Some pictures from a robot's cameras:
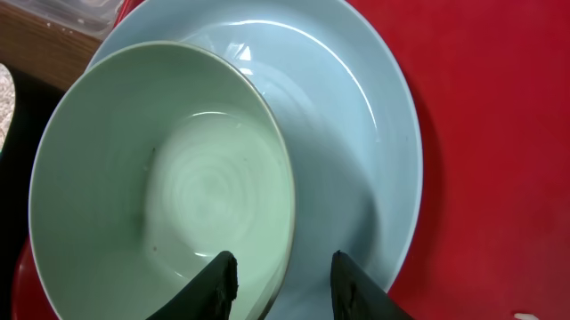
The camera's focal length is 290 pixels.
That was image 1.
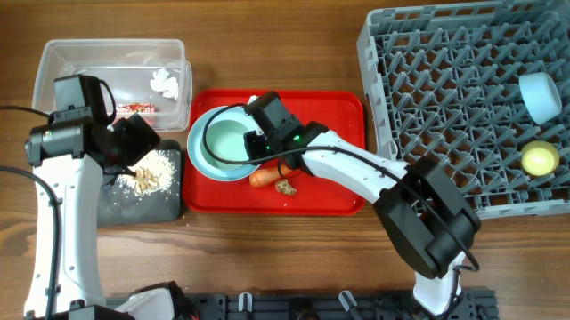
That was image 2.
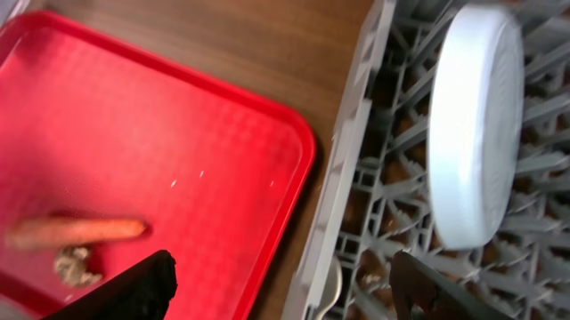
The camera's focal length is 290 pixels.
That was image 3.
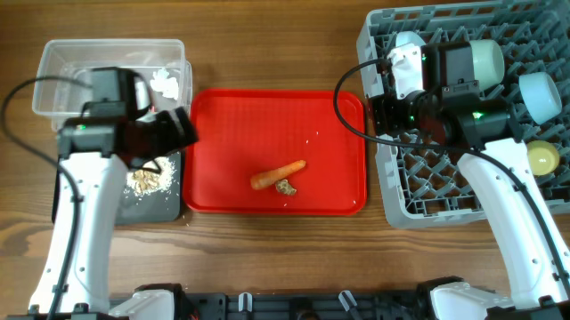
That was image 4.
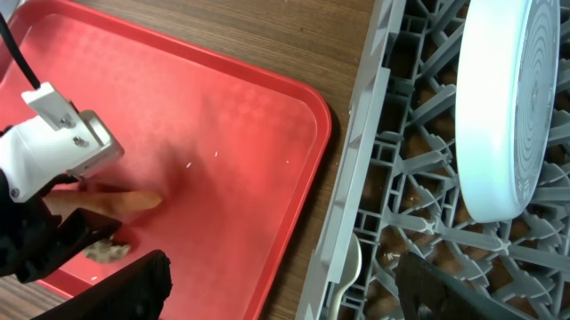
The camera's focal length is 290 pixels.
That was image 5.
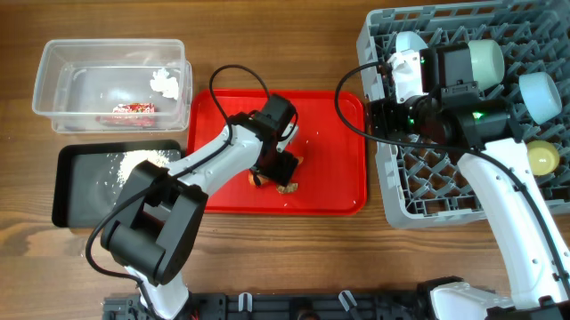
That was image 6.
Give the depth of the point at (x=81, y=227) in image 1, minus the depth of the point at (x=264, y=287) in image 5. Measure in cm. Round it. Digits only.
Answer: -15
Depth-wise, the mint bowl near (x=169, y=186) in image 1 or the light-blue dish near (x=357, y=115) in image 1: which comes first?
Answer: light-blue dish
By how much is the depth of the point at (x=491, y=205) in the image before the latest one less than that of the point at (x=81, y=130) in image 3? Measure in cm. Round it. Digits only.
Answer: 16
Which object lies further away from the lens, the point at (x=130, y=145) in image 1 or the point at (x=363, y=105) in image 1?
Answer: point at (x=130, y=145) in image 1
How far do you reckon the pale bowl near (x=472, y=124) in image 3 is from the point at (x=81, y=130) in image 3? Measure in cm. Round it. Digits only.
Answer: 38
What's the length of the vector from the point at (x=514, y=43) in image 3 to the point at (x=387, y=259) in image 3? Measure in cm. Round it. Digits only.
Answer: 21
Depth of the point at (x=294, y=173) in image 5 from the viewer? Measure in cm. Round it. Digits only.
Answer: 31
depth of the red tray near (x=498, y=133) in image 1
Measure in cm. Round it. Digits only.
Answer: 11
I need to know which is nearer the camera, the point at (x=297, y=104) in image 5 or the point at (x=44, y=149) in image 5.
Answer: point at (x=44, y=149) in image 5
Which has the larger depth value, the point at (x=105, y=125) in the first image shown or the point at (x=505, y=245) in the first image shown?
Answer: point at (x=105, y=125) in the first image shown
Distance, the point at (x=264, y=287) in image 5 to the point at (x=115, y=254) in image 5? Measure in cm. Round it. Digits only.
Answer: 16
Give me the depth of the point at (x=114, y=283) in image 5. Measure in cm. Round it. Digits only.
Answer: 7
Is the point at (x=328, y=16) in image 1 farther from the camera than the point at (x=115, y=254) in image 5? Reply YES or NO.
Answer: NO
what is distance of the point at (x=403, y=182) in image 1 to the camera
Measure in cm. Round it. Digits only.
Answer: 11
